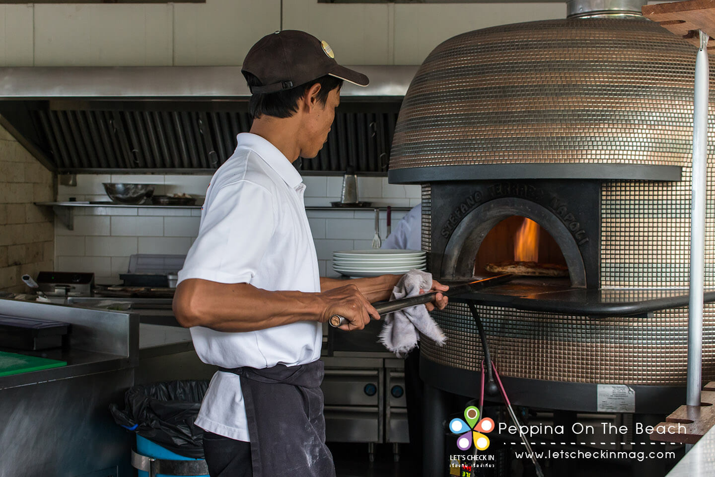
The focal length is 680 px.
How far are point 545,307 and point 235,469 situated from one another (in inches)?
39.8

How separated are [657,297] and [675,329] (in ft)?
0.73

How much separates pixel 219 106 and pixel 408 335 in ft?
9.21

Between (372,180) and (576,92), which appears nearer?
(576,92)

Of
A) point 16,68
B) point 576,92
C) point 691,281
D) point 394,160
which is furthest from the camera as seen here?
point 16,68

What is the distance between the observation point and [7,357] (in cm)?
244

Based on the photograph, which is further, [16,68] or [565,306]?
[16,68]

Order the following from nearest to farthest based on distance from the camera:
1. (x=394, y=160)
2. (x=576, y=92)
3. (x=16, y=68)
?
(x=576, y=92), (x=394, y=160), (x=16, y=68)

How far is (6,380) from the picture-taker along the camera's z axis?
217cm

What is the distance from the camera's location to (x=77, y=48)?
4477 mm

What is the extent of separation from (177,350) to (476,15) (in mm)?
2784

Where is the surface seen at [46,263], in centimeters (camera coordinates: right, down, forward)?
(-225, 18, 496)

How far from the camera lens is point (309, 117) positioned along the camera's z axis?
5.02 ft

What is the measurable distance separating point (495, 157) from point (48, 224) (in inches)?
150

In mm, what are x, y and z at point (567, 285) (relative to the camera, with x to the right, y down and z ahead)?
(767, 171, 2496)

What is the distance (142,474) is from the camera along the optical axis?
8.33ft

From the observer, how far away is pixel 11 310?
298 cm

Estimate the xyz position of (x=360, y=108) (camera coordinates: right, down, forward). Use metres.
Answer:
(0.02, -0.83, 4.34)

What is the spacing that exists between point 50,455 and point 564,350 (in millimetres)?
1786

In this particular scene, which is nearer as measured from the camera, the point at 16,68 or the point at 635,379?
the point at 635,379

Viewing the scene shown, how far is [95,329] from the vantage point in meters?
2.62

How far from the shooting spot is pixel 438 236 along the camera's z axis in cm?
265

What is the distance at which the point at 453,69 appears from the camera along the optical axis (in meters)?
2.48
